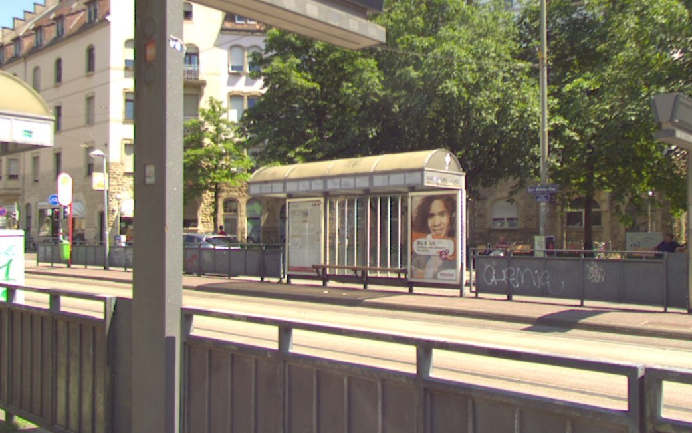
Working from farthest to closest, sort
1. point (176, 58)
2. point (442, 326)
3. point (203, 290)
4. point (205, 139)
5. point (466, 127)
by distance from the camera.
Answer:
point (205, 139) > point (466, 127) > point (203, 290) > point (442, 326) > point (176, 58)

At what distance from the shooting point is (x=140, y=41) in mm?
3355

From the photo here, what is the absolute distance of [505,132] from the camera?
23.6 metres

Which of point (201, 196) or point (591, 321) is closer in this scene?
point (591, 321)

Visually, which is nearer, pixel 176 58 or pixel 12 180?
pixel 176 58

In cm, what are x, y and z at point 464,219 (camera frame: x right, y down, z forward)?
(239, 6, 1339)

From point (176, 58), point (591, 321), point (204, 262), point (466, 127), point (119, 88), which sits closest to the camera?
point (176, 58)

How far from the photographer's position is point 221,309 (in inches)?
509

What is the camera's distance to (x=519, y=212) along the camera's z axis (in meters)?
42.9

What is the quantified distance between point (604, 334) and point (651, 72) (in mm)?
11838

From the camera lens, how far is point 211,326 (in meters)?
10.6

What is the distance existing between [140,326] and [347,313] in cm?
376

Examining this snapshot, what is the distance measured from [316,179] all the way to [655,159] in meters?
16.9

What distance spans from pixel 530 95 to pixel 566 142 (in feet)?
21.4

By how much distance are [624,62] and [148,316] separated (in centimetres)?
1686

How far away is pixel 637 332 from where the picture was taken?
9.22m

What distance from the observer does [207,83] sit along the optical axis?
45593mm

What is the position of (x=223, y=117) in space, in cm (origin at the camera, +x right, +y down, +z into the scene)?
(-841, -664, 4569)

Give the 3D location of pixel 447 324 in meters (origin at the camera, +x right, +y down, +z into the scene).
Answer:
(1.61, 1.68, 10.60)

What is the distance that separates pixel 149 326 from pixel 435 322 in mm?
4579

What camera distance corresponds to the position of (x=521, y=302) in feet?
41.3

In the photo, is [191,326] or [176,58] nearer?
[176,58]

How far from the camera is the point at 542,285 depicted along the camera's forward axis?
40.1ft
